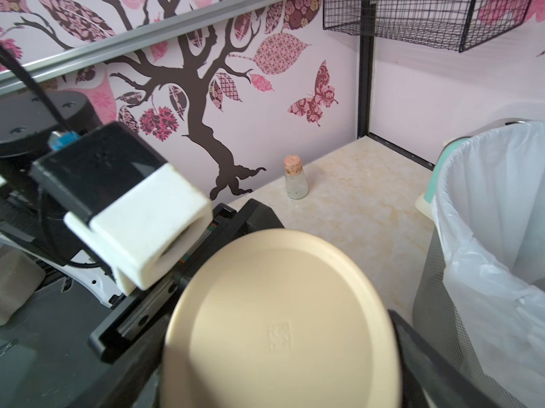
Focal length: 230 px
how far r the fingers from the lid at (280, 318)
21 mm
